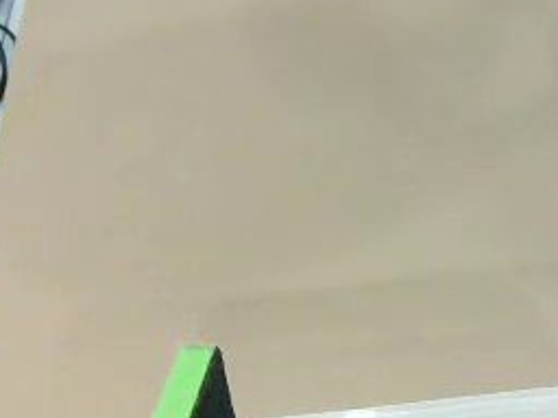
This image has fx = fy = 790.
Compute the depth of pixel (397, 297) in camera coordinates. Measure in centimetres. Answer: Pixel (397, 297) sits about 53.5cm away.
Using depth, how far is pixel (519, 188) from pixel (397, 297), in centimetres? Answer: Roughly 11.9cm.
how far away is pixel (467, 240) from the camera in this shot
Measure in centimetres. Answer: That's 54.1cm.
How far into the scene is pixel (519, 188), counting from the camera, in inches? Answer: 21.6in or so.
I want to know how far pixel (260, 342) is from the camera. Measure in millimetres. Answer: It's roughly 542mm from the lens.
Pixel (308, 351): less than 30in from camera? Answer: yes
